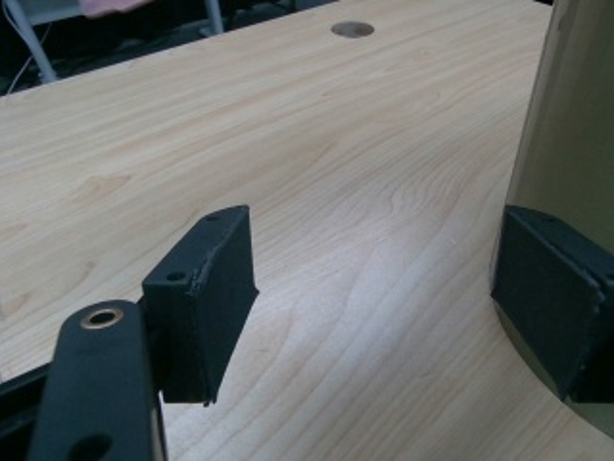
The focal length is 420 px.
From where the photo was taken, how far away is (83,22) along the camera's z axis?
6.035ft

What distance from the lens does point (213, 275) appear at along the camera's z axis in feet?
0.264

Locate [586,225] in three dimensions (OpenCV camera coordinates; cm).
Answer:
(9.1, -0.2, 12.8)

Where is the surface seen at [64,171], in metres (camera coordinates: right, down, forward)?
(-0.167, -0.040, 0.302)

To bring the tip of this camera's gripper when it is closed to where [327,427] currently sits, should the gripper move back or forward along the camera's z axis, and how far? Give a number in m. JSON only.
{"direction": "forward", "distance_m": 0.058}

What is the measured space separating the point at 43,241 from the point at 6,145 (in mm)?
123

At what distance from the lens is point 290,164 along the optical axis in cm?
29.5

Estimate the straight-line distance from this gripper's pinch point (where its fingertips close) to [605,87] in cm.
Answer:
8.4

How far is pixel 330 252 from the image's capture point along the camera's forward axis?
236 millimetres

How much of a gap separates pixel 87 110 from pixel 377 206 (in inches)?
10.29

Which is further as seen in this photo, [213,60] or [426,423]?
[213,60]

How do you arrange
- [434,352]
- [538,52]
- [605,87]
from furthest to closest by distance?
[538,52] → [434,352] → [605,87]

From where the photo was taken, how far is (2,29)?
166.8 centimetres

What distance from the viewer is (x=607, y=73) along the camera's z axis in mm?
112

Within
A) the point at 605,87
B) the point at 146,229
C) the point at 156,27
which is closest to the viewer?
the point at 605,87

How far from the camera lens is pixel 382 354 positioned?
191mm

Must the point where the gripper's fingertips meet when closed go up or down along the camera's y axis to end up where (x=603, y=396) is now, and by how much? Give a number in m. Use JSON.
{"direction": "down", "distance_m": 0.023}

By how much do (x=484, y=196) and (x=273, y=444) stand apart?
7.56 inches

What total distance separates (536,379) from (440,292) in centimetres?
5.9

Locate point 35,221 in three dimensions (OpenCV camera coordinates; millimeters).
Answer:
(-165, -5, 268)

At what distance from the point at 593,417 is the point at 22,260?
11.61 inches

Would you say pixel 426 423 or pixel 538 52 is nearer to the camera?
pixel 426 423

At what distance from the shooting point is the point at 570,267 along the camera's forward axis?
0.074 metres

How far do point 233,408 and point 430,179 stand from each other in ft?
0.612

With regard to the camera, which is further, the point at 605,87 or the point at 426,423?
the point at 426,423

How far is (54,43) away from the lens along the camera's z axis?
1815mm

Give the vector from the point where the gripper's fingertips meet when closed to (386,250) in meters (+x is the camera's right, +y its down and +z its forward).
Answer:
(0.026, 0.004, 0.122)
